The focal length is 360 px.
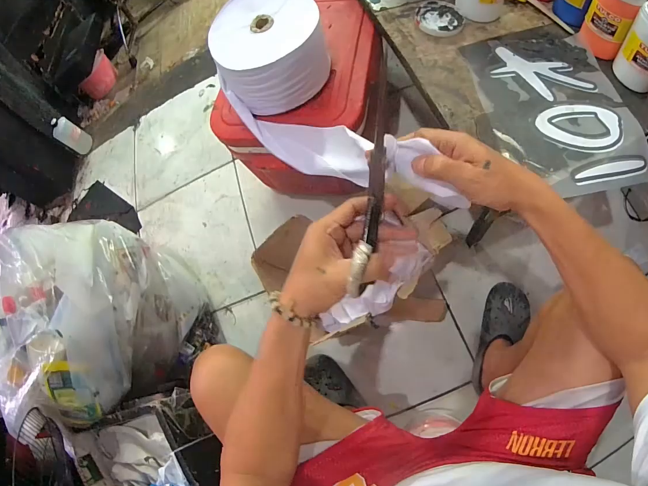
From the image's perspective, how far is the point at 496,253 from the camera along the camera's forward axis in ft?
2.550

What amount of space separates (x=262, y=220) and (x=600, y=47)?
895mm

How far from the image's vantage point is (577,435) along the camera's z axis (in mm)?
326

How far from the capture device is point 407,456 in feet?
1.476

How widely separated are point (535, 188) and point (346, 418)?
42.0 cm

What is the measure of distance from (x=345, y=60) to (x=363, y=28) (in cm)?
9.5

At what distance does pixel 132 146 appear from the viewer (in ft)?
3.773

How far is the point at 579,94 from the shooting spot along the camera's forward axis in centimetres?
45.6

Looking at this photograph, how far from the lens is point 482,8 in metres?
0.500

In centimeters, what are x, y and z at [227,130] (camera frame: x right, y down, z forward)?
(-20.4, -21.7, 68.1)

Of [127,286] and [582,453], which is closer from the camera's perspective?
[582,453]

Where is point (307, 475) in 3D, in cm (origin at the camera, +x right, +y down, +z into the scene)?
(-4.4, 31.7, 41.6)

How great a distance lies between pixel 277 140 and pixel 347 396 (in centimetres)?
55.1

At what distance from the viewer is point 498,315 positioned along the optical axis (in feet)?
2.308

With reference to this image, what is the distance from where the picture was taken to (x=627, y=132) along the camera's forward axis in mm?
405

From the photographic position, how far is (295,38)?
518 mm

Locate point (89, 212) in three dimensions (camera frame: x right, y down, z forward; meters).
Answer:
(-0.901, -0.081, 1.133)

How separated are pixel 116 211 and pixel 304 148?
0.879 meters

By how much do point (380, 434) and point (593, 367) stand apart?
32.2cm
